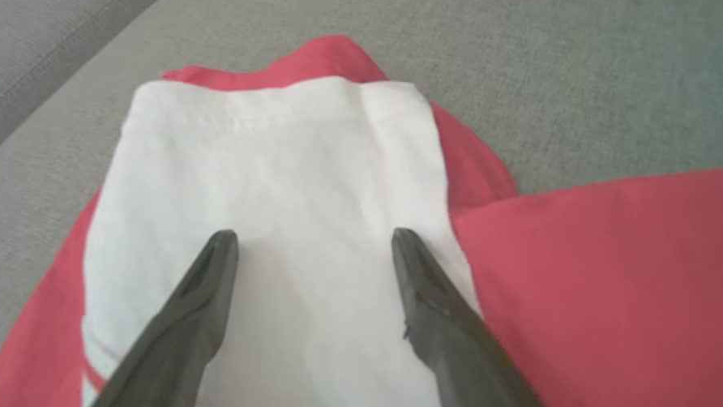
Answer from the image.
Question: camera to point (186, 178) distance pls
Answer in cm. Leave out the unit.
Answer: 10.9

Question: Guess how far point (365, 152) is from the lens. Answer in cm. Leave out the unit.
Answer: 11.8

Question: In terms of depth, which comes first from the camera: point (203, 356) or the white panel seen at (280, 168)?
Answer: point (203, 356)

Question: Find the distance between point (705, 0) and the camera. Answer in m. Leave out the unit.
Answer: 0.193

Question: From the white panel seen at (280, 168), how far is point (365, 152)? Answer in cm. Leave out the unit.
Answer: 2.5

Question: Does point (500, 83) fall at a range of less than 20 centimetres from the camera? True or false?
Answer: True.

